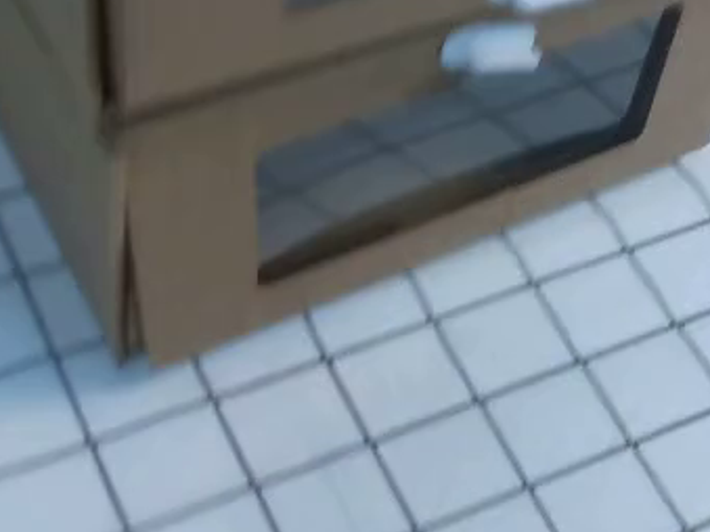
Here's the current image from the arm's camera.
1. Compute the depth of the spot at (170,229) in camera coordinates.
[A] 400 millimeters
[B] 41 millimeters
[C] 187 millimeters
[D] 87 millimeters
[A]
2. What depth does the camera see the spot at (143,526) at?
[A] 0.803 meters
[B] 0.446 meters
[B]
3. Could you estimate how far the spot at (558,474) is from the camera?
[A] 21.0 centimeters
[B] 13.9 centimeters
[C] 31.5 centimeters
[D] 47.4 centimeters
[D]
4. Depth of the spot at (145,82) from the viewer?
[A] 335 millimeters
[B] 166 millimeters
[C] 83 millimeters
[A]
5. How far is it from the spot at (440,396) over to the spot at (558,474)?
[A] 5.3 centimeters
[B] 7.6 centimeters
[A]
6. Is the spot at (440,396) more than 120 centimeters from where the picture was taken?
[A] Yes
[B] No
[B]
